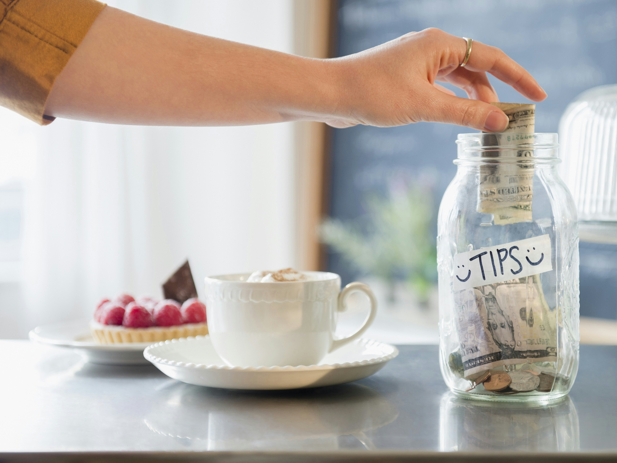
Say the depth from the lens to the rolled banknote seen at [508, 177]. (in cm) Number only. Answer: 58.6
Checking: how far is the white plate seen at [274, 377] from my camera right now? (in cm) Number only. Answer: 59.3
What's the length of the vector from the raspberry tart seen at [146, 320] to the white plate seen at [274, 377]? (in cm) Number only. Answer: 25.8
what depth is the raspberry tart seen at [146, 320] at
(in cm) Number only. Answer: 81.8
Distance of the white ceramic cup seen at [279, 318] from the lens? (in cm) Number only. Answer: 61.8
